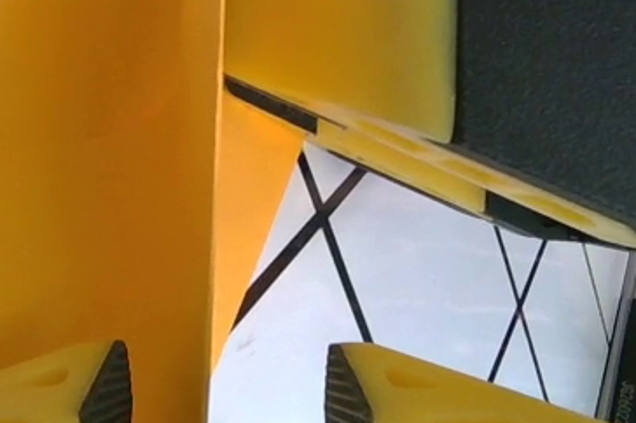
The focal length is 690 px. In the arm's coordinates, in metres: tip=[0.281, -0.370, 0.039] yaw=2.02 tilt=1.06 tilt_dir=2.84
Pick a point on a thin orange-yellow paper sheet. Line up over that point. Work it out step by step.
Thin orange-yellow paper sheet: pixel (103, 203)
Going straight down, the gripper lands at: (169, 366)
Error right in the image ≈ -0.001 m
Error up in the image ≈ 0.025 m
Image right, in the arm's axes = (cos(yaw), sin(yaw)) = (cos(2.02), sin(2.02)) = (-0.434, 0.901)
Image up, in the arm's axes = (-sin(yaw), cos(yaw)) = (-0.901, -0.434)
Move = error right × image right + error up × image up = -0.001 × (-0.434, 0.901) + 0.025 × (-0.901, -0.434) = (-0.022, -0.012) m
Target = tip + move = (0.281, -0.370) + (-0.022, -0.012) = (0.259, -0.382) m
Distance to move = √((-0.022)² + (-0.012)²) = 0.025 m
Lined up already (within 0.02 m)? 0.025 ≥ 0.02, so no
